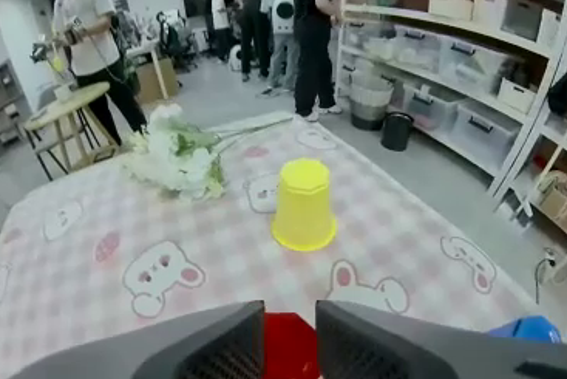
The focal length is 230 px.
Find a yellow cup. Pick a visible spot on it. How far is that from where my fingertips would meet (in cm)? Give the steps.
Where the fingertips would meet: pixel (304, 297), depth ≈ 11.0 cm
Yellow cup: pixel (303, 226), depth ≈ 22.5 cm
Ahead = object depth - fingertip depth = 22.5 - 11.0 = 11.5 cm
Right of the fingertips ≈ 0.7 cm
Down from the fingertips ≈ -1.8 cm
Distance = sqrt(ahead^2 + right^2 + down^2) = sqrt(11.5^2 + 0.7^2 + (-1.8)^2) = 11.7 cm
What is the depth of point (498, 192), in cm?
132.6
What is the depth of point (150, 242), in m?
0.250
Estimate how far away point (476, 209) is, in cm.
131.7
